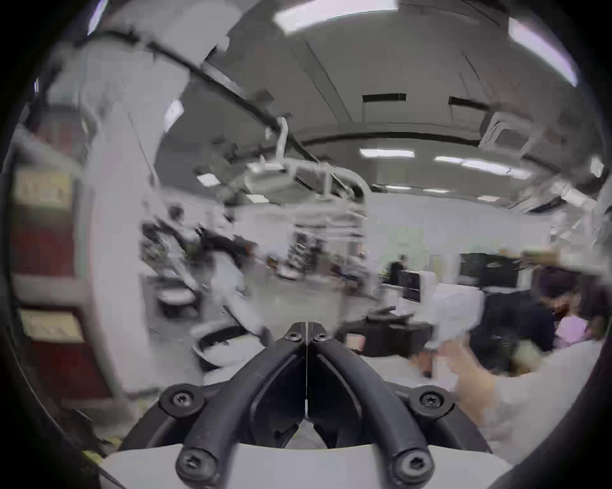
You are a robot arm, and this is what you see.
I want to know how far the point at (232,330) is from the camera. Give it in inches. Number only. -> 61.1
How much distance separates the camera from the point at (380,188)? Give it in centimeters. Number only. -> 494.9
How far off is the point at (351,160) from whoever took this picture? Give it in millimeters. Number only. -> 4722
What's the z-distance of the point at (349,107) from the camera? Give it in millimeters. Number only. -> 3664
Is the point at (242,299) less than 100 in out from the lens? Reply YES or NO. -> YES
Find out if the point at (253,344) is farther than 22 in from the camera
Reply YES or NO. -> YES
